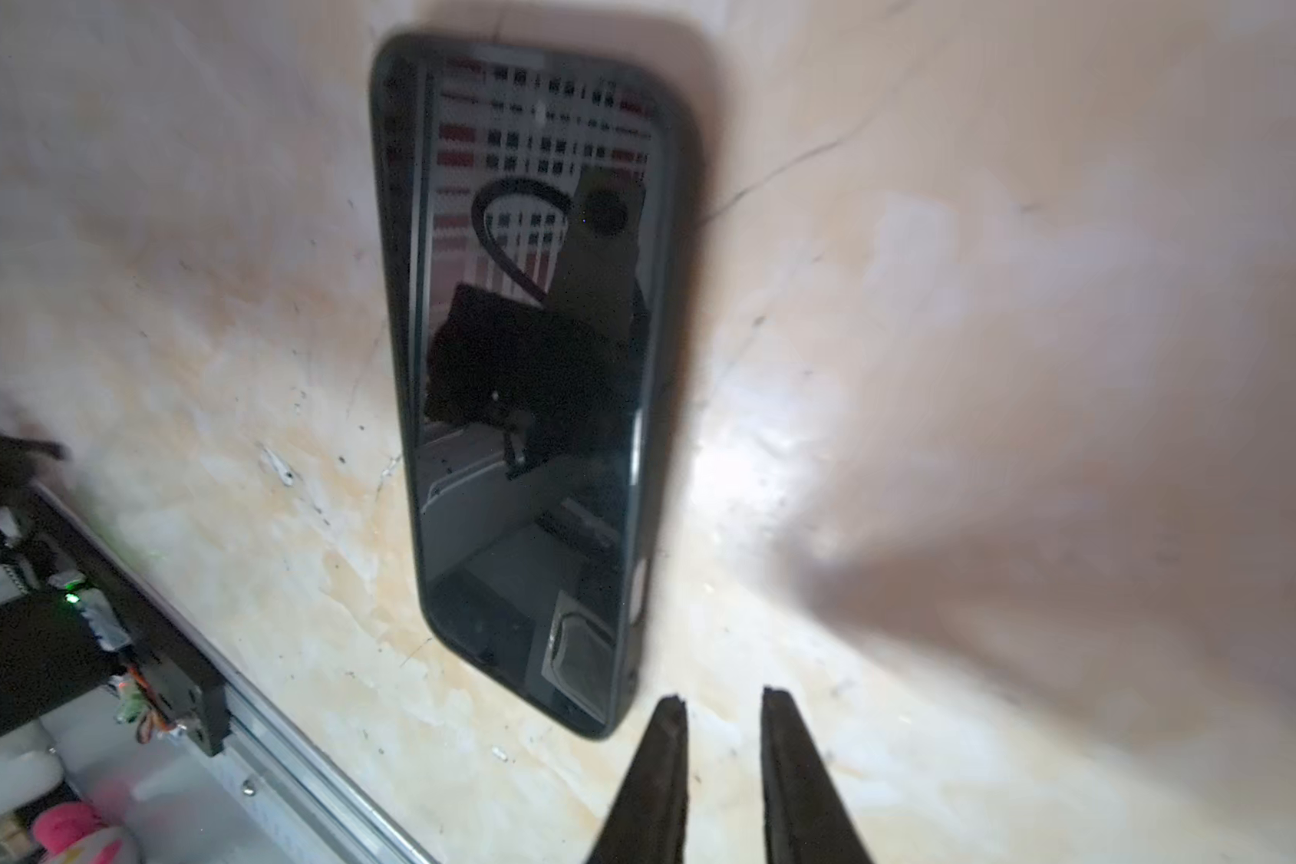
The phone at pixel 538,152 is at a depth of 3.6 inches.
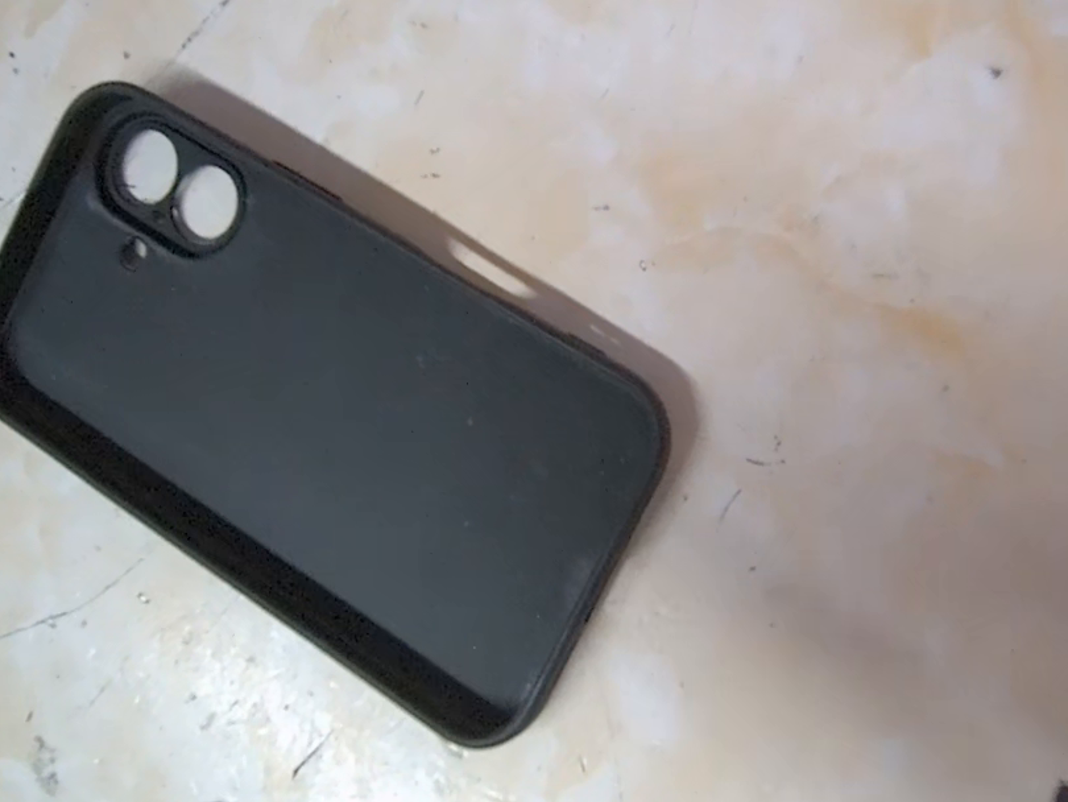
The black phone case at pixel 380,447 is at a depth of 7.2 inches.
